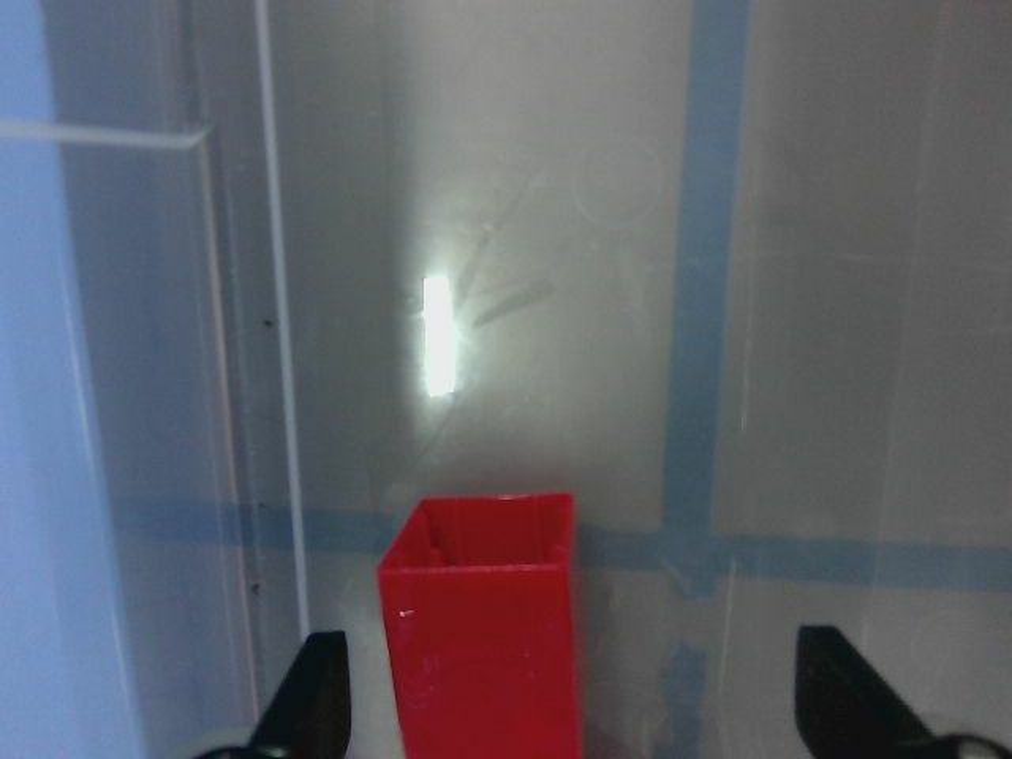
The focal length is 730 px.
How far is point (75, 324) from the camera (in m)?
0.124
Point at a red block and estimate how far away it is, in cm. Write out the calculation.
Pixel: (483, 626)
Edges: (386, 631), (574, 625)
Apparent size = √((574 - 386)² + (631 - 625)²) = 188 px
Real size ≈ 3.0 cm
Distance = focal length × real size / apparent size = 730 × 3.0 / 188 = 11.6 cm
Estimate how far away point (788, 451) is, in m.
0.144
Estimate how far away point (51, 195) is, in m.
0.118
